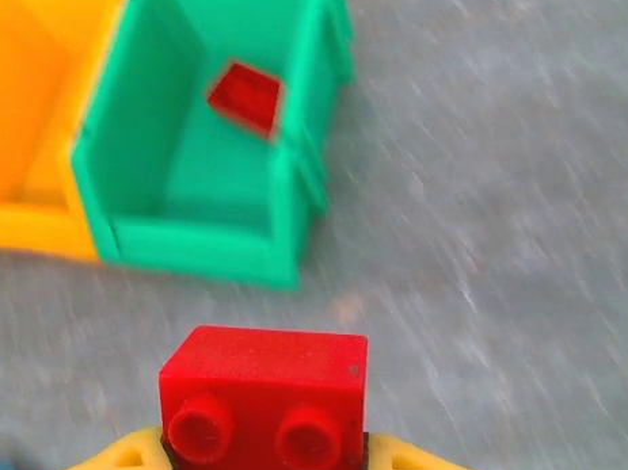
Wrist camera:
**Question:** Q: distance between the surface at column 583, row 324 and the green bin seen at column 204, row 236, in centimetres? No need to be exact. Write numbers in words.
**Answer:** Nineteen centimetres.

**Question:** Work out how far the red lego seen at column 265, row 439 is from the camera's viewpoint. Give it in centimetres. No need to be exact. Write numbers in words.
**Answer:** Eight centimetres.

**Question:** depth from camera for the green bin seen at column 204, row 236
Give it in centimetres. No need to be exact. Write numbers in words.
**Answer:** Twenty-seven centimetres.

